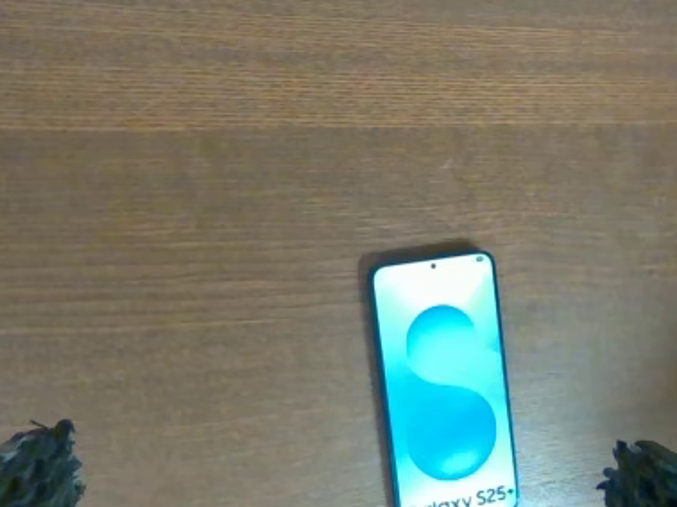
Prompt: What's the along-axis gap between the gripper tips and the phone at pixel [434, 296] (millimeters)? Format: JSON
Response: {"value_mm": 217}

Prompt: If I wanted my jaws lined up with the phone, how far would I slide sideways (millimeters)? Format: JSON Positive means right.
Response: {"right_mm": 46}

